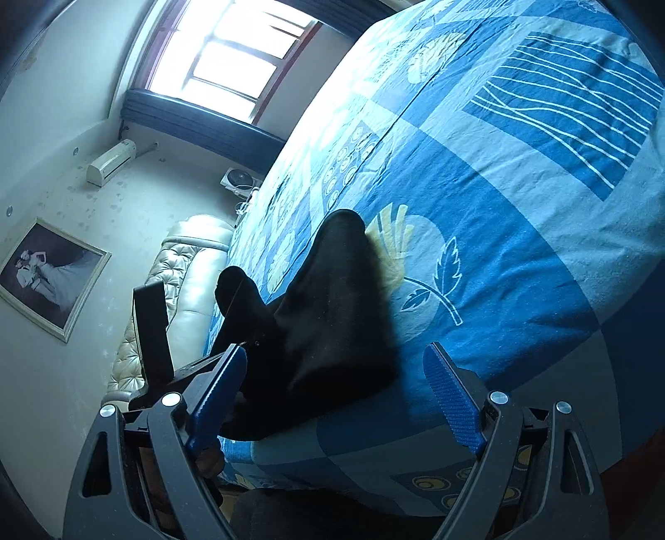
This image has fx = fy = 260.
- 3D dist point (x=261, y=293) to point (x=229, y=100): 292.9 centimeters
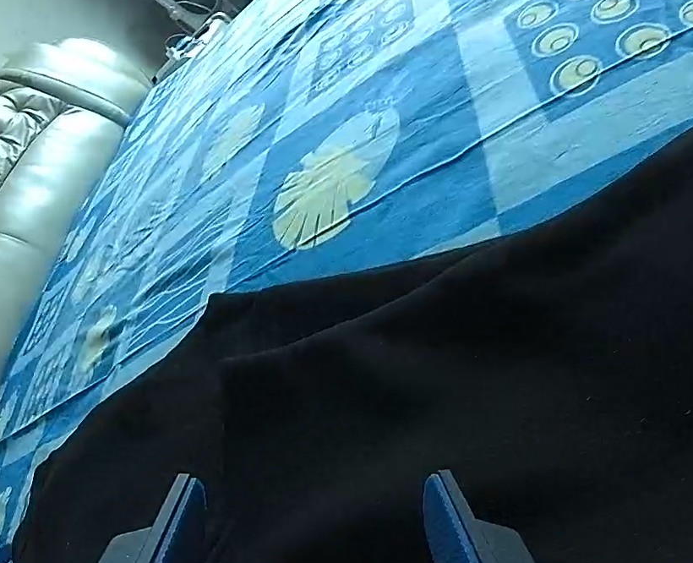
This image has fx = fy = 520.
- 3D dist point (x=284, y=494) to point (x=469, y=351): 9.1 centimeters
